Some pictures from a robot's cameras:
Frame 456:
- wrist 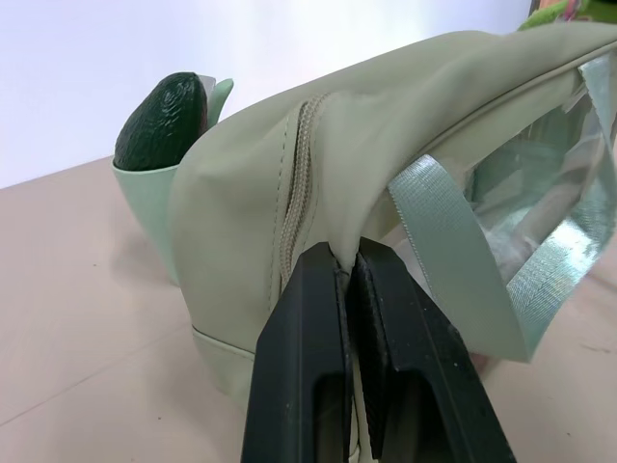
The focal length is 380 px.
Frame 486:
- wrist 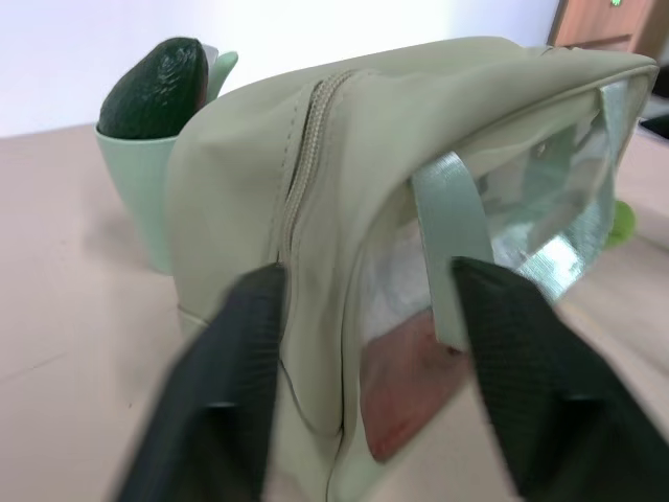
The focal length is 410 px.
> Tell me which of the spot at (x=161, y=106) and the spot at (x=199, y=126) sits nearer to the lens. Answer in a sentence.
The nearer to the camera, of the spot at (x=161, y=106) and the spot at (x=199, y=126), is the spot at (x=199, y=126).
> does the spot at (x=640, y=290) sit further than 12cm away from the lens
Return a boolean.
True
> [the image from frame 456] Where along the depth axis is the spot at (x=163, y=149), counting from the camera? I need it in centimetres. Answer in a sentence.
The range from the camera to the spot at (x=163, y=149) is 23.4cm.
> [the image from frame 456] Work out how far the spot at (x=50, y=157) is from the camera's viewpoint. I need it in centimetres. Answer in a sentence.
From the lens, the spot at (x=50, y=157) is about 51.6cm away.
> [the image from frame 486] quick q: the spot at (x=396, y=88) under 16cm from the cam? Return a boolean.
True
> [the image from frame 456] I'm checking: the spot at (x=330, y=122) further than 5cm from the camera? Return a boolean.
True
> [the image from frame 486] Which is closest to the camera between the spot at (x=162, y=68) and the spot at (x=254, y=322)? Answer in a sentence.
Weighing the spot at (x=162, y=68) against the spot at (x=254, y=322) for camera distance, the nearer is the spot at (x=254, y=322).
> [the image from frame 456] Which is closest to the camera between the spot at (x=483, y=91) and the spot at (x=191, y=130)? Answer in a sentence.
Checking the spot at (x=483, y=91) against the spot at (x=191, y=130), the one with less depth is the spot at (x=483, y=91).
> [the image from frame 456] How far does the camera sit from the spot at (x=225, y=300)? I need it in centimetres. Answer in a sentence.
The camera's distance to the spot at (x=225, y=300) comes out to 12.7cm.
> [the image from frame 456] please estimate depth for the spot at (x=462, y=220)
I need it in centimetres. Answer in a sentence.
The distance from the camera to the spot at (x=462, y=220) is 10.3cm.
